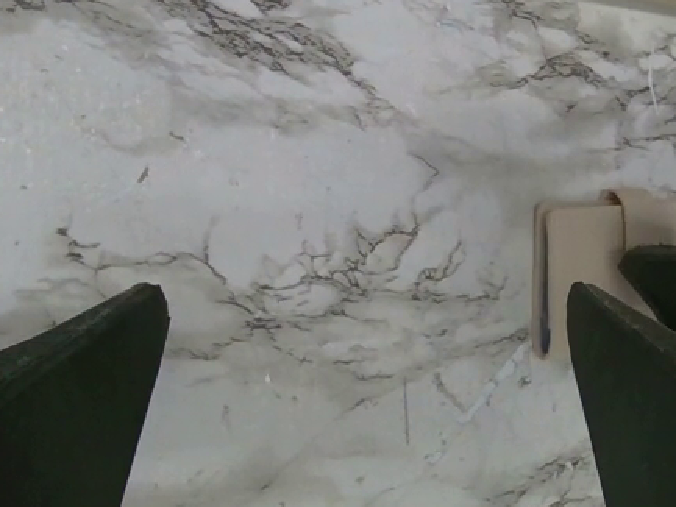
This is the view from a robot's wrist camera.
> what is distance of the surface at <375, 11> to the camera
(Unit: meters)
0.291 metres
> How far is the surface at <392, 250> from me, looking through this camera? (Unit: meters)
0.306 metres
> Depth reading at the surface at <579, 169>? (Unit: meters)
0.337 metres
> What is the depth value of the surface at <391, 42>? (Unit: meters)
0.295 metres
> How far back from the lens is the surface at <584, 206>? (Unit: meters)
0.339 metres
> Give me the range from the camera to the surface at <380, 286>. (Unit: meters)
0.306 metres
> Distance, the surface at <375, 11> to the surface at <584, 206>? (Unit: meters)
0.146 metres
